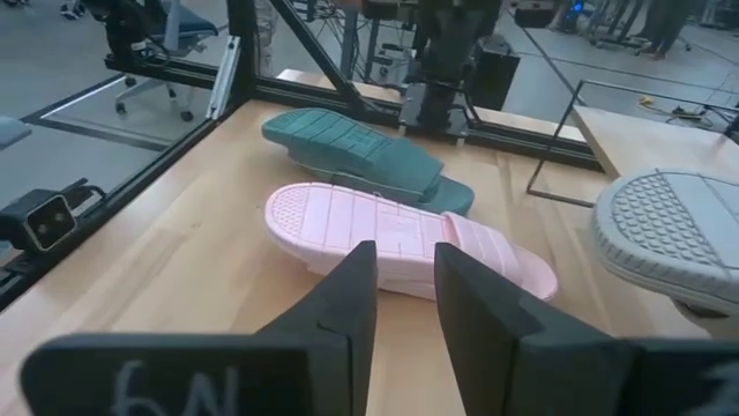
Point column 107, row 164 is less than 400 cm from camera, true? True or false? True.
What's the camera's distance to point column 382, row 93? Roughly is fine. 80 cm.
Depth of point column 301, row 216 from the viewer? Roughly is fine. 38 cm.
